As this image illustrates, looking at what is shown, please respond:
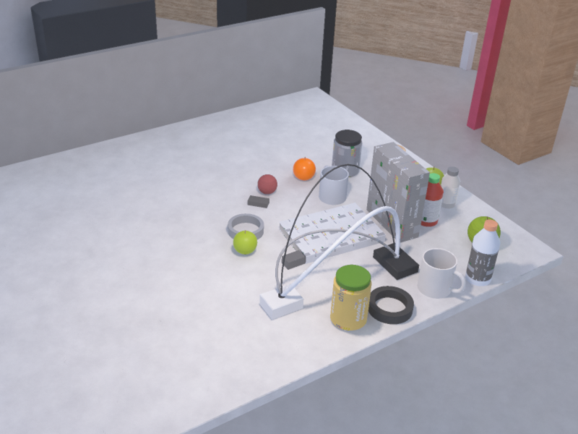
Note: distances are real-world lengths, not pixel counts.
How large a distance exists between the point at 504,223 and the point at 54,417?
125.9cm

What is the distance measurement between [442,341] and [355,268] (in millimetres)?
1122

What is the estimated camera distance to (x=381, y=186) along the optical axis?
1.968 metres

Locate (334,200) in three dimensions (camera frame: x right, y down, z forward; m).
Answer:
(0.125, -0.045, 2.079)

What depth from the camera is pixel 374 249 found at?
6.184 feet

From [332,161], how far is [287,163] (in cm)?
14.1

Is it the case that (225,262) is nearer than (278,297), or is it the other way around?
(278,297)

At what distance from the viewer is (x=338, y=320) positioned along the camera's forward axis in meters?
1.671

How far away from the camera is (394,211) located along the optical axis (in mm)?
1804

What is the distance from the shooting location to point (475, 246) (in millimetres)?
1779

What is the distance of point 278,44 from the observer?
98.53 inches

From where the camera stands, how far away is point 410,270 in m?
1.839

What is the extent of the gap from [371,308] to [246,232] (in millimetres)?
377

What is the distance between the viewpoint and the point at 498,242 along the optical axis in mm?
1768

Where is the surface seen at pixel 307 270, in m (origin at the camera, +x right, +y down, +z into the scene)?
(0.041, 0.120, 1.675)

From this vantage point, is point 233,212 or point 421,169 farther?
point 233,212

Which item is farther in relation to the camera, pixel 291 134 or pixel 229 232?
pixel 291 134
